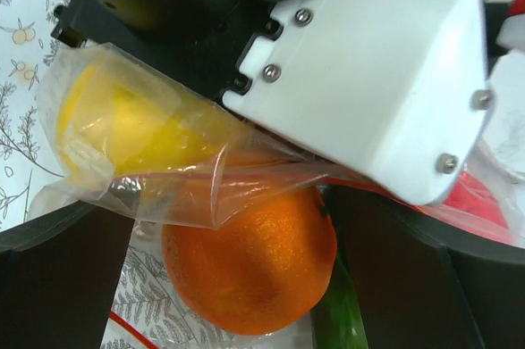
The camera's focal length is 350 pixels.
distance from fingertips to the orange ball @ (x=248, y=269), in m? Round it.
Close to 0.04 metres.
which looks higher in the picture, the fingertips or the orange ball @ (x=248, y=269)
In the picture, the fingertips appear higher than the orange ball @ (x=248, y=269).
